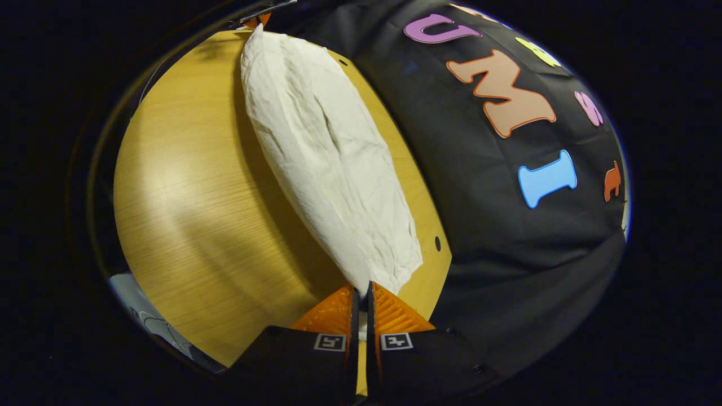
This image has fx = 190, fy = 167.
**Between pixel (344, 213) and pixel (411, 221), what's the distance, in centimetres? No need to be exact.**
23

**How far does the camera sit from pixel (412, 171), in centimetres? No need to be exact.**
59

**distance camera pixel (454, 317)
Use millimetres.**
587

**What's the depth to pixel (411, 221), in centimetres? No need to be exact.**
43

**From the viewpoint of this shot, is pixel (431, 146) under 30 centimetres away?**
Nope.

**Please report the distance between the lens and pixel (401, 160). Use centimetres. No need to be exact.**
54

